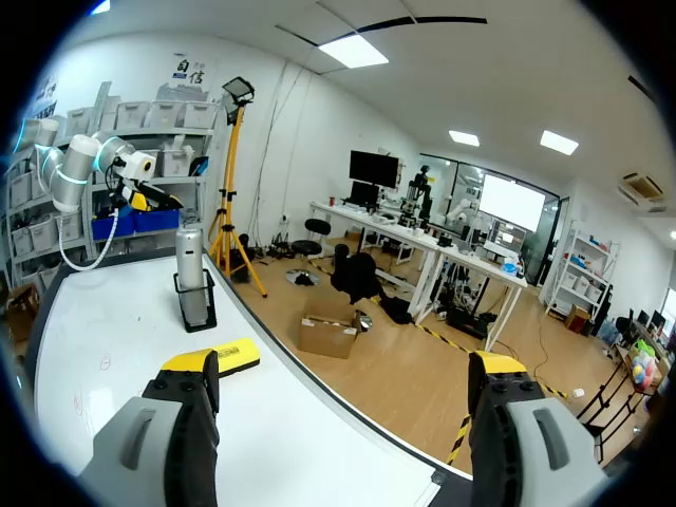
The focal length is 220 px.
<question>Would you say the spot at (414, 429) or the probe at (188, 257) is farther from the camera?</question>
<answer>The spot at (414, 429)</answer>
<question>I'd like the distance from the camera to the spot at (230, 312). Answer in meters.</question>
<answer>0.44 m</answer>
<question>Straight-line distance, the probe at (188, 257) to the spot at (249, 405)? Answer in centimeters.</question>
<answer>26 cm</answer>
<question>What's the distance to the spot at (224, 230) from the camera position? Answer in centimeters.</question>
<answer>166 cm</answer>
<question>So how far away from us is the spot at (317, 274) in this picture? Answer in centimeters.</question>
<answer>257 cm</answer>
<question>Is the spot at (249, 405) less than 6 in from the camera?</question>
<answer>No</answer>
